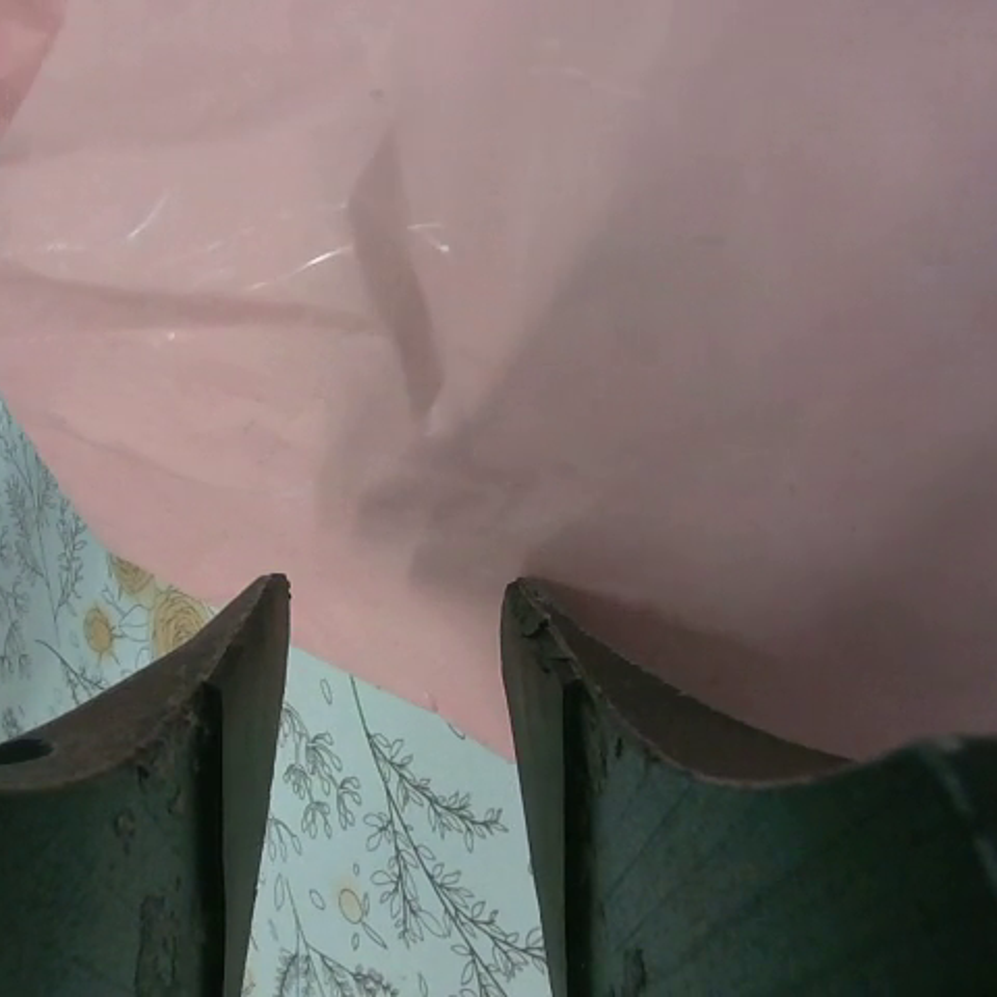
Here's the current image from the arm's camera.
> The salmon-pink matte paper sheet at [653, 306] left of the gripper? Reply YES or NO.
NO
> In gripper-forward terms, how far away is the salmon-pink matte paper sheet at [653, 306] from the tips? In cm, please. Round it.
3 cm
